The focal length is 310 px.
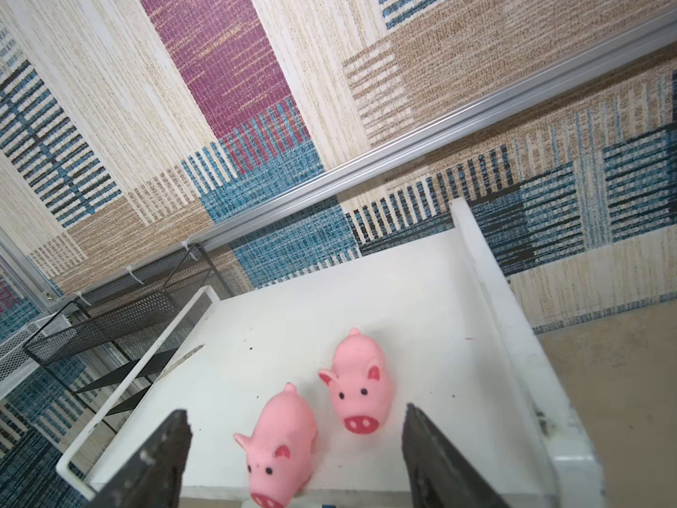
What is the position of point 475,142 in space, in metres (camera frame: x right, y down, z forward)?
(0.191, -0.150, 0.476)

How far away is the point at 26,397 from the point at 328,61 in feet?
2.514

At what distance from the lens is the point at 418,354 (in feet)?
0.609

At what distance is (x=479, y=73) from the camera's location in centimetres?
43.5

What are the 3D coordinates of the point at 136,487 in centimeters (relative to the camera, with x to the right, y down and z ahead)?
(-4.3, 4.6, 6.1)

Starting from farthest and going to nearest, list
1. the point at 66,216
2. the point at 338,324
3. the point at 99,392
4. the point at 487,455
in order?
the point at 99,392
the point at 66,216
the point at 338,324
the point at 487,455

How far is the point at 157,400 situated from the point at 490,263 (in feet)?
0.880

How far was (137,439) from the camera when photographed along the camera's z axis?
0.215 meters

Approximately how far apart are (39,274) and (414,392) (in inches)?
30.50

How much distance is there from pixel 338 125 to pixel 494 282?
0.350 m

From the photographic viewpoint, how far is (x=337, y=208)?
0.520 metres

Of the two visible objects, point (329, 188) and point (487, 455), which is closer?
point (487, 455)

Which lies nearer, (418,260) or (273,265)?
(418,260)

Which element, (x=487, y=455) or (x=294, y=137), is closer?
(x=487, y=455)

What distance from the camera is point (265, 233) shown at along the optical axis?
21.22 inches

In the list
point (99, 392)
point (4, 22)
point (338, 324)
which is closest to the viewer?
point (338, 324)

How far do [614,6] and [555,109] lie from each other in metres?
0.105

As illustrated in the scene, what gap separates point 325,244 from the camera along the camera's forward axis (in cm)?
55.0

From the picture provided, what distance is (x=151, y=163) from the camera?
18.64 inches

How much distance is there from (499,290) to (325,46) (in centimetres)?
37.8

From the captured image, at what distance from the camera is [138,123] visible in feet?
1.455

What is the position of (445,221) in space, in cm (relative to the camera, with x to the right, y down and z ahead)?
(16.8, -4.9, 53.1)

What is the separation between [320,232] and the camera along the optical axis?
21.25 inches
